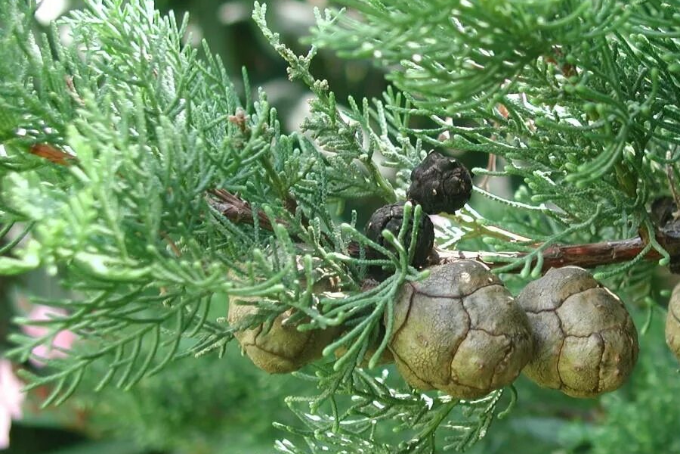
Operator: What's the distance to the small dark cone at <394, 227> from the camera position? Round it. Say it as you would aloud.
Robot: thirty-two centimetres
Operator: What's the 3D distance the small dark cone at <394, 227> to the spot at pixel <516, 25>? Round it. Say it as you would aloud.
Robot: six centimetres
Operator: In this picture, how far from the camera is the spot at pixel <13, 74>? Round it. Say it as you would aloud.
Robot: thirty-one centimetres
